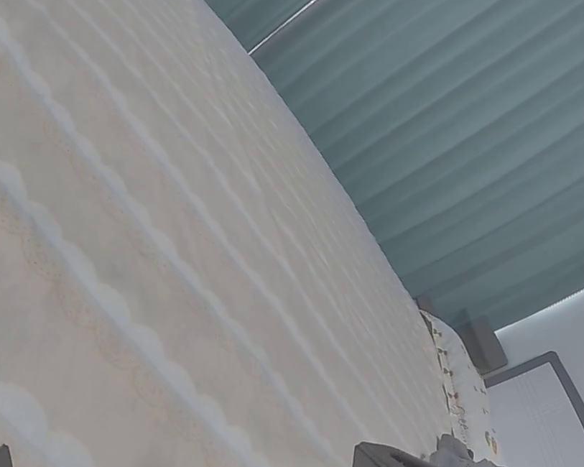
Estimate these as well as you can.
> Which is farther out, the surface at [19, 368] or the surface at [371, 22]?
It would be the surface at [371, 22].
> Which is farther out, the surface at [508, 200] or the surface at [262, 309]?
It would be the surface at [508, 200].
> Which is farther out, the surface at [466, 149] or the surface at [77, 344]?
It would be the surface at [466, 149].
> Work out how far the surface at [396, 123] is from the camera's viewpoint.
I'd say 154 centimetres.
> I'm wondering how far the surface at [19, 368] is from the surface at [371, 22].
They're about 161 centimetres apart.
